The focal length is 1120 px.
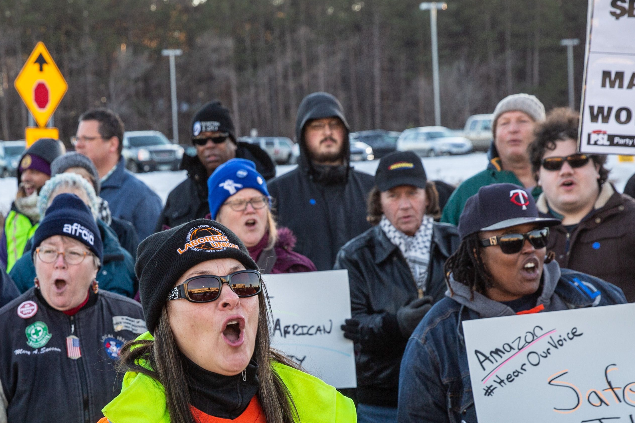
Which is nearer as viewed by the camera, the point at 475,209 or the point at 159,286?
the point at 159,286

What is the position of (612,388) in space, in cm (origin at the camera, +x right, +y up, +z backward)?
(87, -53, -340)

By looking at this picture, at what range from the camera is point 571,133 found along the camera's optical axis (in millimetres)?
4880

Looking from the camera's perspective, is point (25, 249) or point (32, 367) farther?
point (25, 249)

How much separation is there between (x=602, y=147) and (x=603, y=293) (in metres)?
1.20

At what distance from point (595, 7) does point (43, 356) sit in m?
2.67

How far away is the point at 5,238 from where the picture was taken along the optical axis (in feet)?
23.6

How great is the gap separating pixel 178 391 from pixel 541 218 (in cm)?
141

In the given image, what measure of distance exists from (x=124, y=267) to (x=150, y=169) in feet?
139

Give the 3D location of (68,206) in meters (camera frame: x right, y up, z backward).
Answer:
(-0.91, 0.02, -4.08)

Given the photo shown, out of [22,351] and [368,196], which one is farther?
[368,196]

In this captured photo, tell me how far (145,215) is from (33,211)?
0.85 meters

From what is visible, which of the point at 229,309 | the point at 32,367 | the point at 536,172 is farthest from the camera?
the point at 536,172

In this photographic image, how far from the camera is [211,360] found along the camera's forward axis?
2.36 metres

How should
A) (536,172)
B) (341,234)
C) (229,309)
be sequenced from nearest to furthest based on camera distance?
(229,309)
(536,172)
(341,234)

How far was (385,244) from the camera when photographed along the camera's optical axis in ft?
17.1

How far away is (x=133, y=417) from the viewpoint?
2256 millimetres

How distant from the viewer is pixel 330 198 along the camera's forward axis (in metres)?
6.43

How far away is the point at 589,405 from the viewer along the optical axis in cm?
336

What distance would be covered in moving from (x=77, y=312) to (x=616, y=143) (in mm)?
2275

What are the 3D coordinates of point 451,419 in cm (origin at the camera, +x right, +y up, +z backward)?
(40, -62, -334)

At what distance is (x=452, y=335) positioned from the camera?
337cm

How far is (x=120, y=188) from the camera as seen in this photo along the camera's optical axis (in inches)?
290
